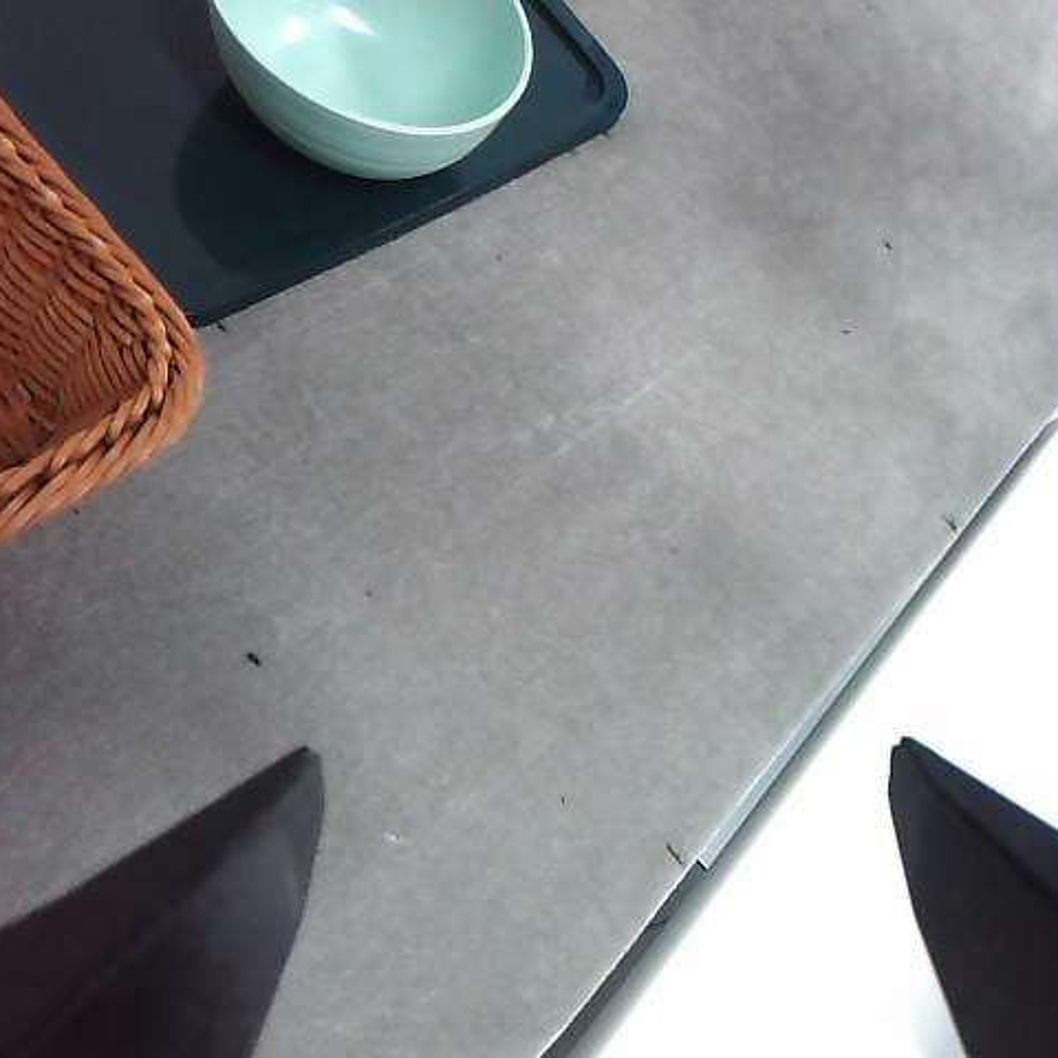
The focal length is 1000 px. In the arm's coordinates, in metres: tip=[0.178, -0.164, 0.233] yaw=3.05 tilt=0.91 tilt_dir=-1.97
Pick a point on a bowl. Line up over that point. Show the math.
Bowl: at (384, 89)
Spot straight below the gripper: (356, 948)
Error right in the picture ~ -0.030 m, ignoring height (the point only appears right of the landing spot because of the viewpoint)
Error up in the picture ~ 0.334 m
Picture right, in the arm's axes = (cos(yaw), sin(yaw)) = (cos(3.05), sin(3.05)) = (-0.996, 0.091)
Picture up, in the arm's axes = (-sin(yaw), cos(yaw)) = (-0.091, -0.996)
Move = error right * picture right + error up * picture up = -0.030 * (-0.996, 0.091) + 0.334 * (-0.091, -0.996) = (-0.001, -0.335) m
Target = tip + move = (0.178, -0.164) + (-0.001, -0.335) = (0.177, -0.499) m
Distance to move = sqrt((-0.001)**2 + (-0.335)**2) = 0.335 m
Lined up before the move (within 0.02 m)? 0.335 >= 0.02, so no
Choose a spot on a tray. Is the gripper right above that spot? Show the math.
Tray: at (124, 93)
Spot straight below the gripper: (356, 948)
Error right in the picture ~ -0.121 m
Error up in the picture ~ 0.288 m
Picture right, in the arm's axes = (cos(yaw), sin(yaw)) = (cos(3.05), sin(3.05)) = (-0.996, 0.091)
Picture up, in the arm's axes = (-sin(yaw), cos(yaw)) = (-0.091, -0.996)
Move = error right * picture right + error up * picture up = -0.121 * (-0.996, 0.091) + 0.288 * (-0.091, -0.996) = (0.094, -0.298) m
Target = tip + move = (0.178, -0.164) + (0.094, -0.298) = (0.272, -0.462) m
Distance to move = sqrt(0.094**2 + (-0.298)**2) = 0.312 m
Lined up (within 0.02 m)? 0.312 >= 0.02, so no
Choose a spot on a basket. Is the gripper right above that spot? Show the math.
Basket: at (47, 373)
Spot straight below the gripper: (356, 948)
Error right in the picture ~ -0.116 m
Error up in the picture ~ 0.156 m
Picture right, in the arm's axes = (cos(yaw), sin(yaw)) = (cos(3.05), sin(3.05)) = (-0.996, 0.091)
Picture up, in the arm's axes = (-sin(yaw), cos(yaw)) = (-0.091, -0.996)
Move = error right * picture right + error up * picture up = -0.116 * (-0.996, 0.091) + 0.156 * (-0.091, -0.996) = (0.101, -0.166) m
Target = tip + move = (0.178, -0.164) + (0.101, -0.166) = (0.279, -0.330) m
Distance to move = sqrt(0.101**2 + (-0.166)**2) = 0.194 m
Lined up (within 0.02 m)? 0.194 >= 0.02, so no
